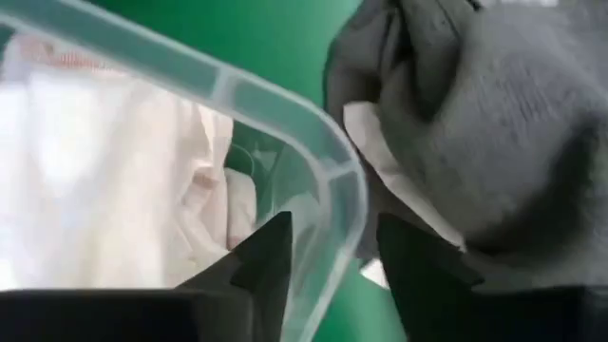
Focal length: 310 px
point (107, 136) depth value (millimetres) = 190
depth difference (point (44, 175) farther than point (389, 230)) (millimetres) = 91
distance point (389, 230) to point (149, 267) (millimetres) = 167
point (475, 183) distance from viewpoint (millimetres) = 114
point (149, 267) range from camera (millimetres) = 194
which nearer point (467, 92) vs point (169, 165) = point (467, 92)
